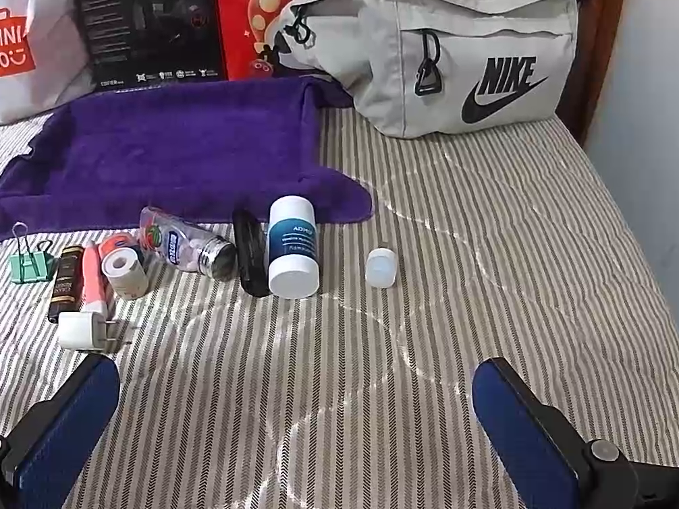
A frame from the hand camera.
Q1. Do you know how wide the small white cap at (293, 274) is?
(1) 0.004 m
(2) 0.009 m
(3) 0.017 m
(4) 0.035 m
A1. 4

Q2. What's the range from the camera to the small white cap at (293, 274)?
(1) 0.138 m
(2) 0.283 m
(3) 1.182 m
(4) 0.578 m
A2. 2

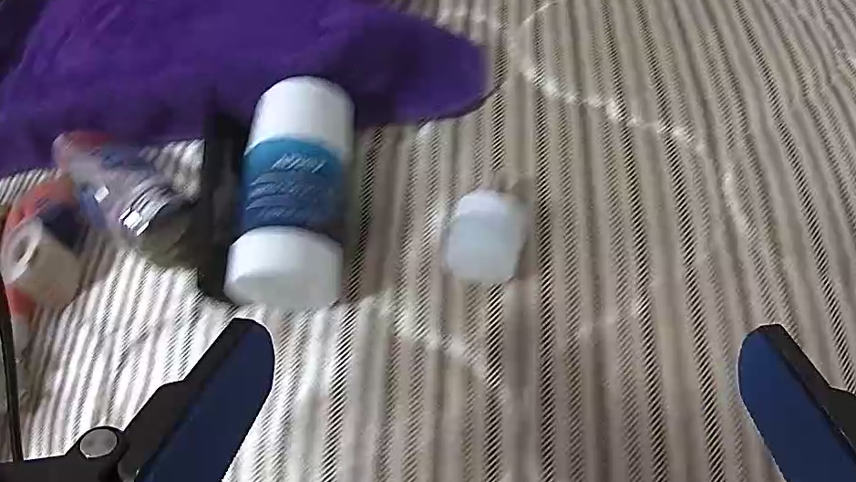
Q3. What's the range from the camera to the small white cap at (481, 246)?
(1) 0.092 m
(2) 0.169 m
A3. 2

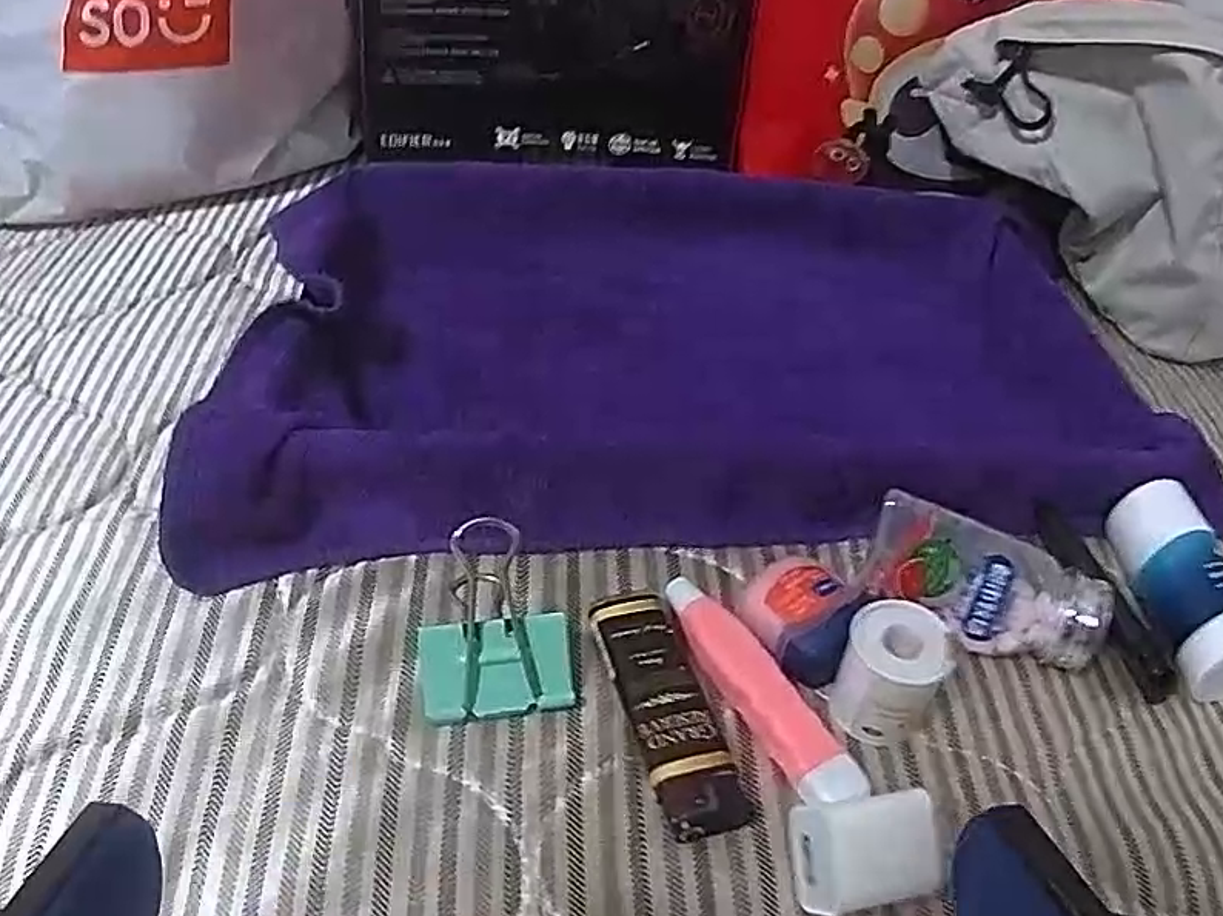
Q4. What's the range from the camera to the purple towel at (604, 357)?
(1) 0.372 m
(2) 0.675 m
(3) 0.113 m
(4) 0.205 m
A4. 1

